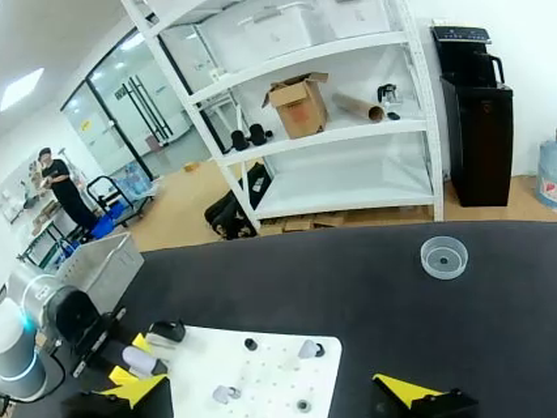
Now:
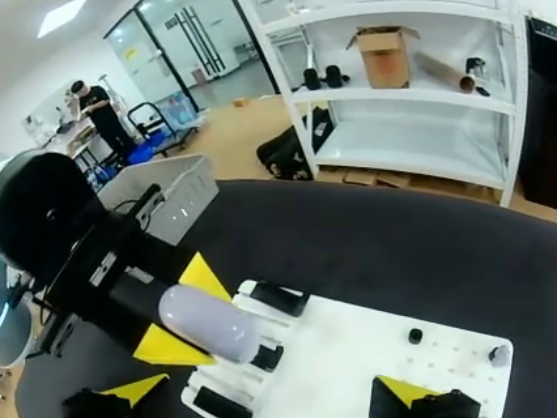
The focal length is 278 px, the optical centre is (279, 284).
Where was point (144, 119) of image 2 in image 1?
[103, 191]
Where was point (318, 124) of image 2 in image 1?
[255, 180]
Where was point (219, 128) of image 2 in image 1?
[172, 194]
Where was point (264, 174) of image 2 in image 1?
[211, 236]
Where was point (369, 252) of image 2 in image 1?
[231, 292]
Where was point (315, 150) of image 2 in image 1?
[254, 206]
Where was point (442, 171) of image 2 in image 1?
[372, 202]
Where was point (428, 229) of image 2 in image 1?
[278, 264]
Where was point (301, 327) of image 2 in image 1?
[181, 352]
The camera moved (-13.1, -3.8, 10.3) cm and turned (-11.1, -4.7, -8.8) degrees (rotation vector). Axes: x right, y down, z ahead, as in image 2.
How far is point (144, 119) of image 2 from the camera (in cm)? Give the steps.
In image 1: (103, 191)
Lens distortion: too large to triangulate
Depth ~ 271.5 cm
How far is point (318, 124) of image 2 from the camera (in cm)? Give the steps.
In image 1: (255, 180)
Lens distortion: too large to triangulate
Depth ~ 161.3 cm
